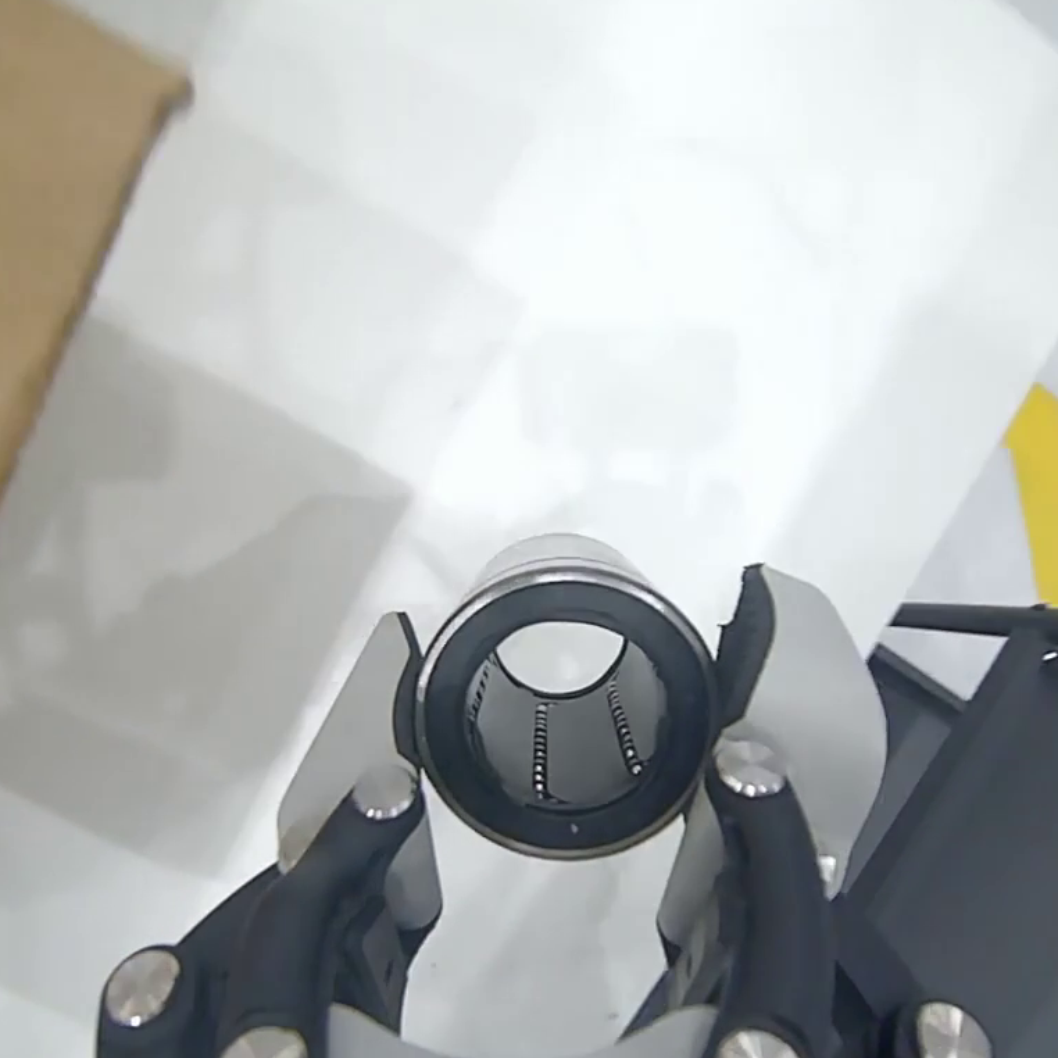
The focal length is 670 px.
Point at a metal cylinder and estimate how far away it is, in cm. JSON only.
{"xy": [610, 753], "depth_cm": 12.0}
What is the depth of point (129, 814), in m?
0.22
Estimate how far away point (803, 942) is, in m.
0.07
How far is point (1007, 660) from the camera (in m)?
0.48
